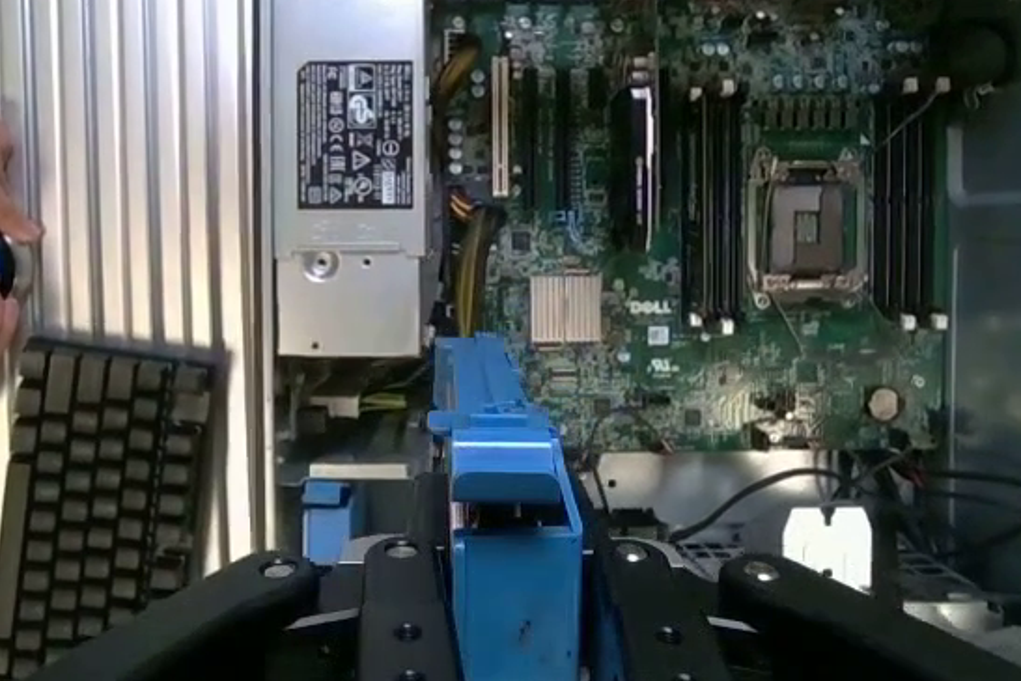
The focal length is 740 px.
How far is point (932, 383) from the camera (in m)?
0.47
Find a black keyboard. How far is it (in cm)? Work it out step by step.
Pixel: (101, 487)
Opposite edges: (2, 515), (194, 537)
Apparent span = √((194 - 2)² + (537 - 515)²) = 193 px
Actual span ≈ 12.1 cm
Distance = focal length × actual span / apparent span = 740 × 12.1 / 193 = 46.4 cm
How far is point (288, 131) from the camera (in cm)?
31.9
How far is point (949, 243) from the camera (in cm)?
46.6
